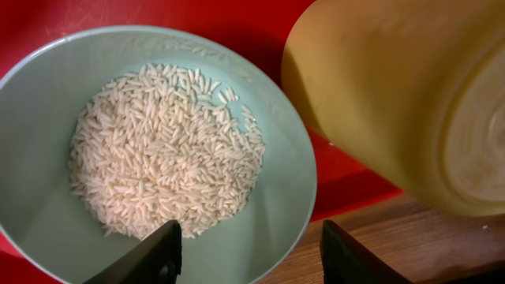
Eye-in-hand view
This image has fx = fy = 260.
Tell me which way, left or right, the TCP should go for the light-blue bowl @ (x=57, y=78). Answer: left
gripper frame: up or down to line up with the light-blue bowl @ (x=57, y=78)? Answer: up
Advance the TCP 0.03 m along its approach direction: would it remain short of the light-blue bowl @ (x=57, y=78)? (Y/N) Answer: N
